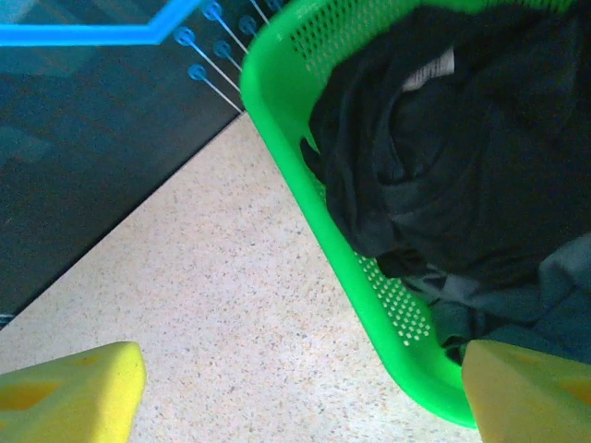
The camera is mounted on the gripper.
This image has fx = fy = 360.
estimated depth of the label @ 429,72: 0.244 m
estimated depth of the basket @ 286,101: 0.354 m
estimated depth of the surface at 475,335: 0.263 m
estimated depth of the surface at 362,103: 0.273 m
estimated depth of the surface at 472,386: 0.089 m
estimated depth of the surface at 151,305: 0.457 m
